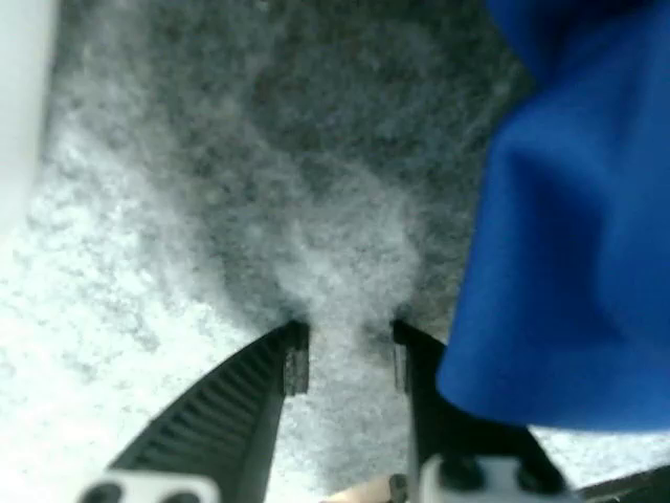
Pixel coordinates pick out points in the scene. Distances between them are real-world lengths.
Euclidean distance pixel column 401, row 326 to pixel column 68, row 301: 9 cm
Euclidean distance pixel column 360, row 395 to pixel column 201, row 443: 8 cm
Euclidean distance pixel column 367, row 401 to pixel column 165, row 205: 9 cm
nearest pick (pixel column 360, row 395, pixel column 68, row 301): Pixel column 68, row 301
range to pixel column 401, row 326: 14 cm
proximity winner pixel column 135, row 36 vs pixel column 165, row 205: Pixel column 135, row 36
